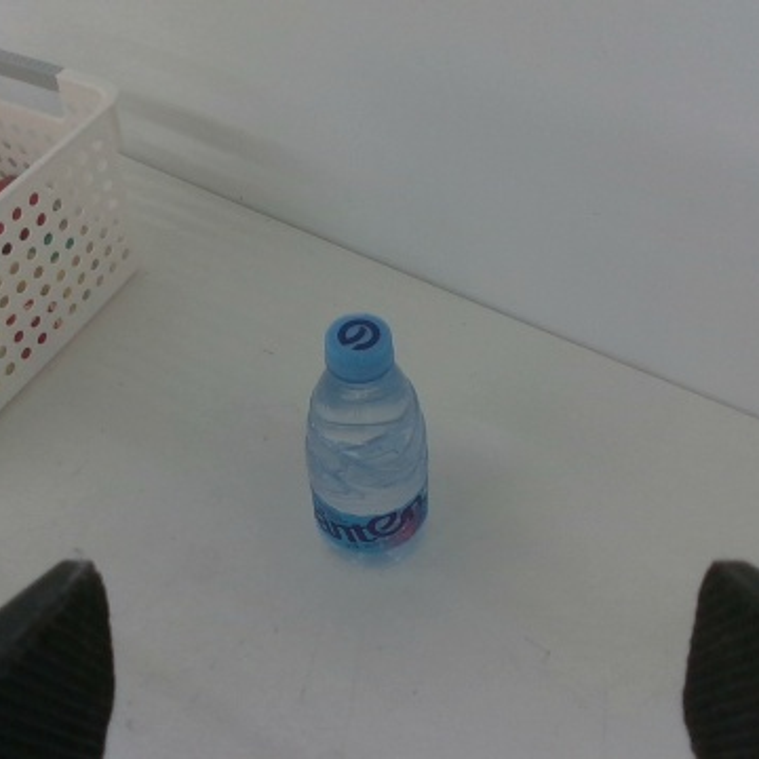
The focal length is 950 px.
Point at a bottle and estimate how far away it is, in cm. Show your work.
Position in the image: (363, 420)
Opposite edges: (306, 434), (424, 434)
Apparent size = 424 - 306 = 118 px
Physical size ≈ 6.0 cm
Distance = focal length × physical size / apparent size = 950 × 6.0 / 118 = 48.3 cm
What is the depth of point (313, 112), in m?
0.648
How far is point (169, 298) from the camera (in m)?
0.692
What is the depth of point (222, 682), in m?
0.512
